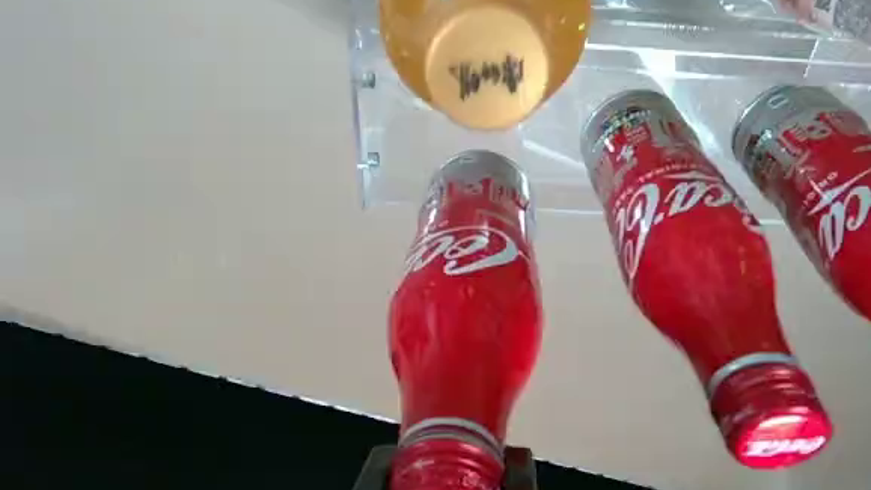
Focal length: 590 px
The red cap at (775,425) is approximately 2.7 cm in width.
